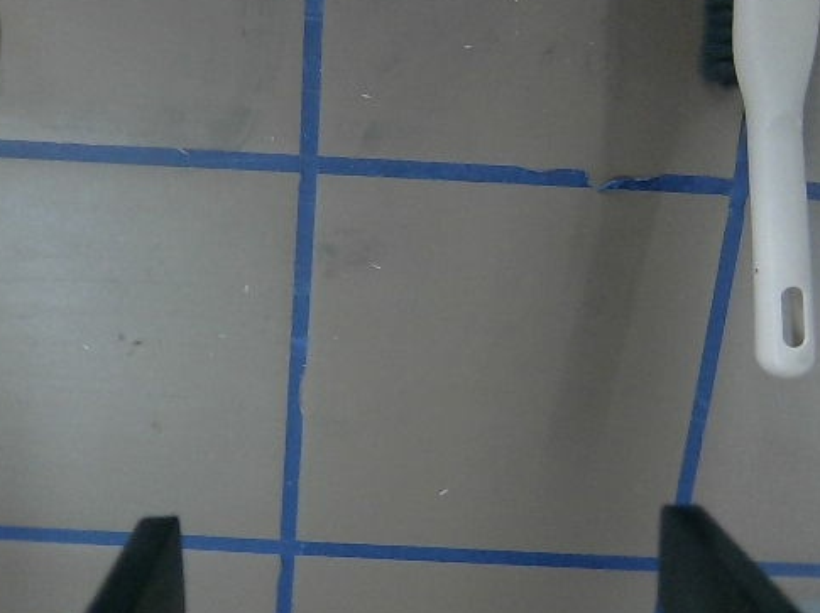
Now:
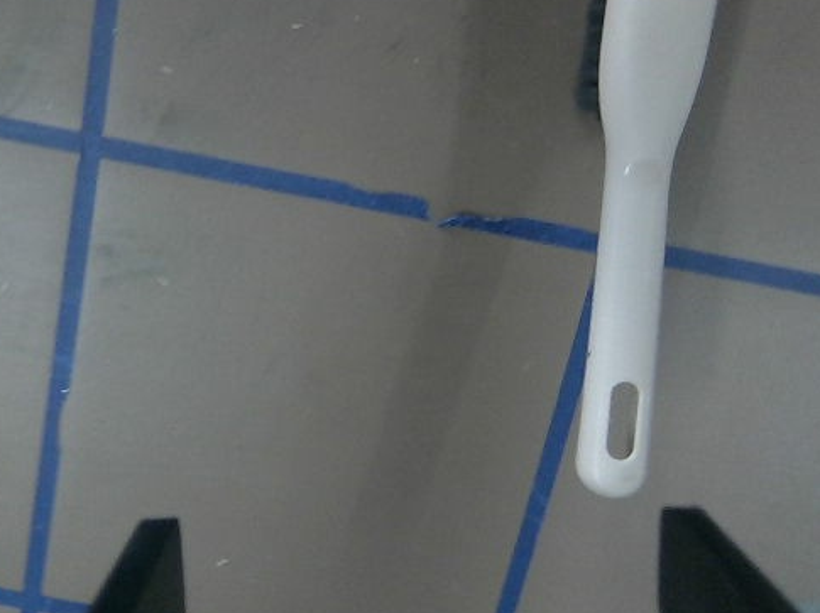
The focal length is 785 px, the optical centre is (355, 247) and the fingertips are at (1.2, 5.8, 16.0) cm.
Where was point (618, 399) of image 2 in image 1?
[787, 300]
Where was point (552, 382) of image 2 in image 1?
[703, 306]
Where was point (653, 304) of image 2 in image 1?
[803, 225]
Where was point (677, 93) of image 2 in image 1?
[800, 58]
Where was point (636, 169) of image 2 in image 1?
[775, 123]
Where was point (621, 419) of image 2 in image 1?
[792, 316]
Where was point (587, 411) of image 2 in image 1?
[762, 314]
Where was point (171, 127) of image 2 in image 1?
[373, 141]
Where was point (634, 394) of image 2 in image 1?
[799, 295]
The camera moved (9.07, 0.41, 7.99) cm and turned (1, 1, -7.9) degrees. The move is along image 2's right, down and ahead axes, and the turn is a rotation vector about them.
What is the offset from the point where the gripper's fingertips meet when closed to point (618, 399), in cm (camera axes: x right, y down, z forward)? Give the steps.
Same point in image 1: (787, 300)
Lens distortion: small
Corrected for the turn = (787, 300) rotated by (-1, -1, 7.9) degrees = (758, 371)
Shift in x = 758 − 618 = 140 px
Pixels from centre = 758 − 355 = 403 px
Depth = (focal length × move right − pixels from centre × move ahead) / shift = (785 × 9.07 − 403 × 7.99) / 140 = (7119.95 − 3219.97) / 140 = 3899.98 / 140 = 27.9 cm
Right of the camera = (x − centre x) × depth / focal length = (618 − 355) × 27.9 / 785 = 9.3 cm
Down from the camera = (y − centre y) × depth / focal length = (399 − 247) × 27.9 / 785 = 5.4 cm
From the fingertips = (right, down, depth) − fingertips = (9.3, 5.4, 27.9) − (1.2, 5.8, 16.0) = (8.1, -0.4, 11.9) cm
Would closing now pinch that exact spot? no
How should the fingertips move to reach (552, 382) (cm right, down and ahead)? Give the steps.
Same point in image 1: (703, 306)
Lens distortion: small
Corrected for the turn = (703, 306) rotated by (-1, -1, 7.9) degrees = (675, 365)
Shift in x = 675 − 552 = 123 px
Pixels from centre = 675 − 355 = 320 px
Depth = (focal length × move right − pixels from centre × move ahead) / shift = (785 × 9.07 − 320 × 7.99) / 123 = (7119.95 − 2556.8) / 123 = 4563.15 / 123 = 37.1 cm
Right of the camera = (x − centre x) × depth / focal length = (552 − 355) × 37.1 / 785 = 9.3 cm
Down from the camera = (y − centre y) × depth / focal length = (382 − 247) × 37.1 / 785 = 6.4 cm
From the fingertips = (right, down, depth) − fingertips = (9.3, 6.4, 37.1) − (1.2, 5.8, 16.0) = (8.1, 0.6, 21.1) cm
Would closing now pinch that exact spot? no
